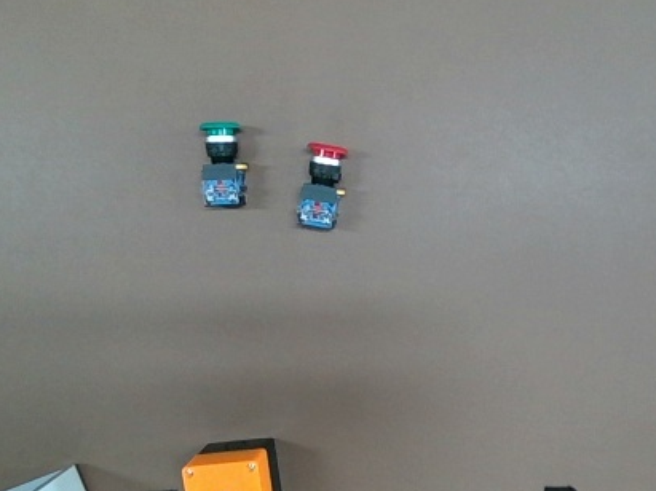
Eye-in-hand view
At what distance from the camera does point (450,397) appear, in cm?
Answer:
59.8 centimetres.
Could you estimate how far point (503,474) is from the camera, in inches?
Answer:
23.3 inches.
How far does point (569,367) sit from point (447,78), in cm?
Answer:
30.3 centimetres.
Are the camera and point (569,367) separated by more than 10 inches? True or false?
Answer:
True.
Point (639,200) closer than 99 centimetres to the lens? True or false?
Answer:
True.
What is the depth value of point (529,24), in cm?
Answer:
56.9 centimetres.
